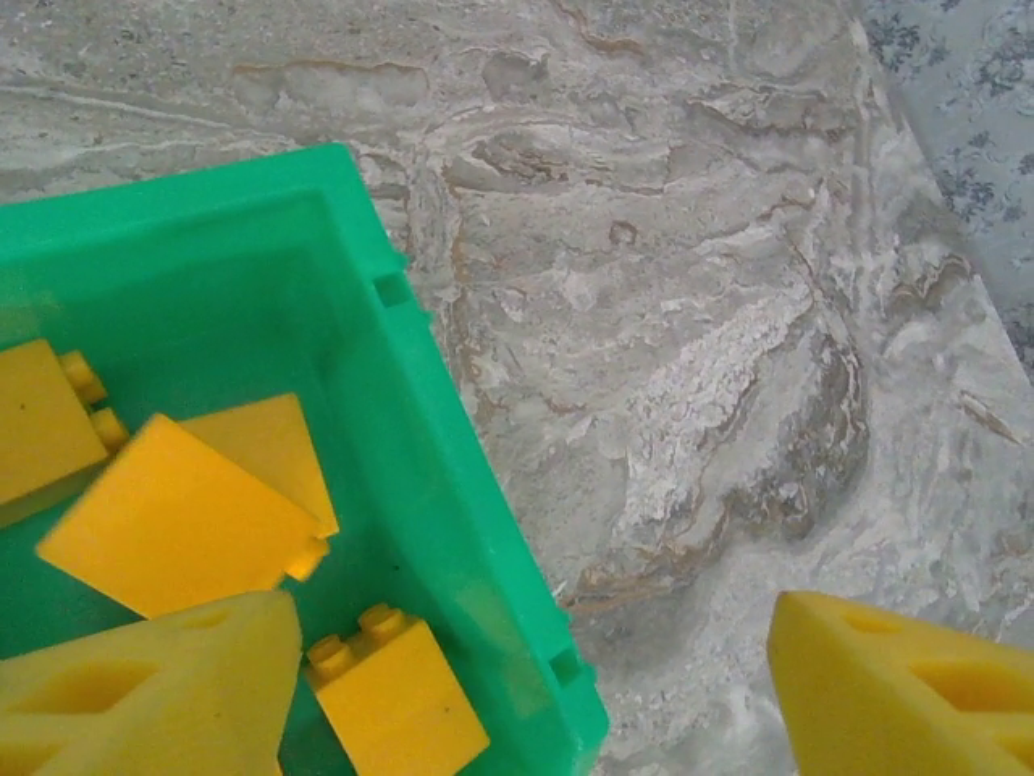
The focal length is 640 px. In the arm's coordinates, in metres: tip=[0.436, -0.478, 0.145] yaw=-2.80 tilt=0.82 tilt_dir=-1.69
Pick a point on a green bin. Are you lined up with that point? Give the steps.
Green bin: at (433, 469)
Spot straight below the gripper: (373, 593)
Gap right in the image ≈ -0.004 m
Gap up in the image ≈ 0.029 m
Image right, in the arm's axes = (cos(yaw), sin(yaw)) = (cos(-2.80), sin(-2.80)) = (-0.942, -0.335)
Image up, in the arm's axes = (-sin(yaw), cos(yaw)) = (0.335, -0.942)
Move = gap right × image right + gap up × image up = -0.004 × (-0.942, -0.335) + 0.029 × (0.335, -0.942) = (0.013, -0.026) m
Target = tip + move = (0.436, -0.478) + (0.013, -0.026) = (0.449, -0.504) m
Distance to move = √(0.013² + (-0.026)²) = 0.029 m
Lined up (within 0.02 m)? 0.029 ≥ 0.02, so no
